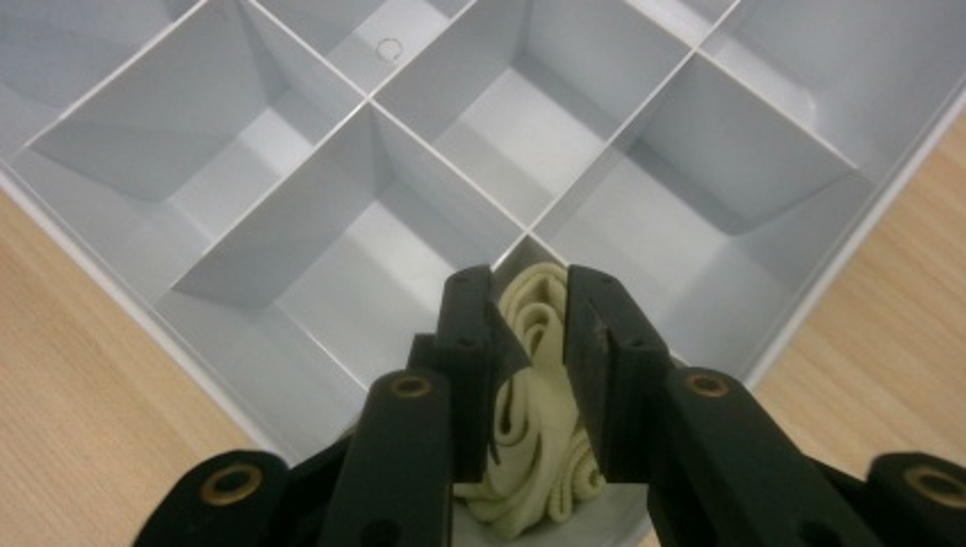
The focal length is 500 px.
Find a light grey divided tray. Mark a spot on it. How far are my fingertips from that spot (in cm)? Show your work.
Where the fingertips would meet: pixel (521, 302), depth ≈ 11.2 cm
Light grey divided tray: pixel (276, 156), depth ≈ 20.2 cm
Ahead = object depth − fingertip depth = 20.2 − 11.2 = 9.0 cm
Right of the fingertips ≈ -9.3 cm
Down from the fingertips ≈ -5.5 cm
Distance = √(ahead² + right² + down²) = √(9.0² + (-9.3)² + (-5.5)²) = 14.1 cm
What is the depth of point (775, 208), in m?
0.17
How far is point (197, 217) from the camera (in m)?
0.20
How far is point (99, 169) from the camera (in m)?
0.17
